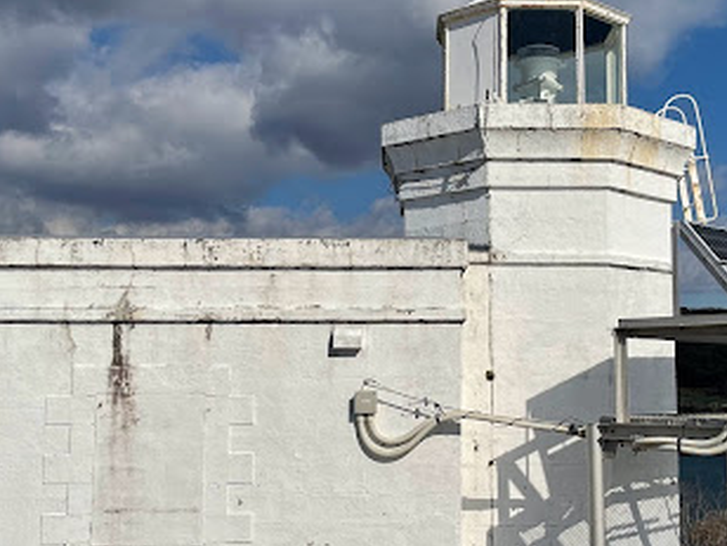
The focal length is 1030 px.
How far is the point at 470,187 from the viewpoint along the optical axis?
15092 millimetres

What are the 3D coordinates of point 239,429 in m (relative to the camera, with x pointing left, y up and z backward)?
(1.62, -2.06, -13.95)

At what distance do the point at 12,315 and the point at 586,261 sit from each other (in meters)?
7.90

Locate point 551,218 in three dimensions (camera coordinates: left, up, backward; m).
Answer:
(-2.74, 0.79, -14.85)

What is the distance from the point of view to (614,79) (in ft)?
51.6

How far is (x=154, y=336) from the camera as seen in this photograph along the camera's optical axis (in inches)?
554

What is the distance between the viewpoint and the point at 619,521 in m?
14.7

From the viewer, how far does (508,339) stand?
14.8 m

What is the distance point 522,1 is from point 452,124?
2140 millimetres

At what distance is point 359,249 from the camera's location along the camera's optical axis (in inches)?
556

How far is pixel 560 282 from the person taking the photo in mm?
14768

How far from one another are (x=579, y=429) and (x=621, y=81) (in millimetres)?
5656

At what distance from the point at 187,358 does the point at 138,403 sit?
0.87m

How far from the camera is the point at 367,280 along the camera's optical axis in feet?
46.4

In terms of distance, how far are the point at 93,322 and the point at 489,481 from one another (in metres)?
5.86

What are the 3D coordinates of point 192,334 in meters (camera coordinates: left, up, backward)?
(2.26, -0.81, -14.07)

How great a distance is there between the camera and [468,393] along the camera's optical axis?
14619 mm

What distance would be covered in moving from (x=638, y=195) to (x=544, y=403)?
11.4 feet
